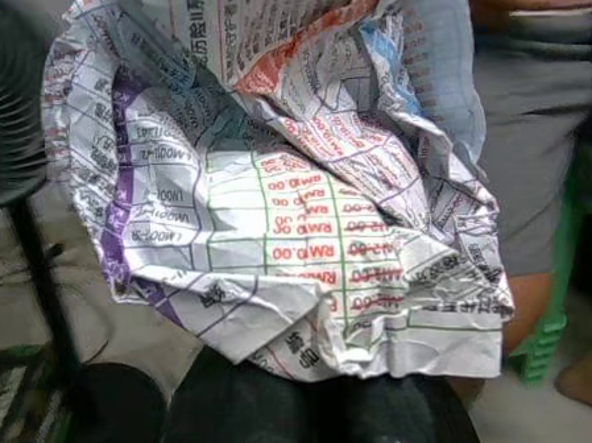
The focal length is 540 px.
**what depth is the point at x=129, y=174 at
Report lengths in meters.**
It's 0.077 m away.

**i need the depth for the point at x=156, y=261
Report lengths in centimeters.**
Estimated at 7.0 cm.

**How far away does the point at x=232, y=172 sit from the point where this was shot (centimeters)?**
Roughly 7.9 cm from the viewpoint.

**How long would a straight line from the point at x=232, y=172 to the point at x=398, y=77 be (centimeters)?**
About 3.5 cm.

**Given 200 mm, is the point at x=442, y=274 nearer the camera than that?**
yep

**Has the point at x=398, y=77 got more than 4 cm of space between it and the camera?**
yep

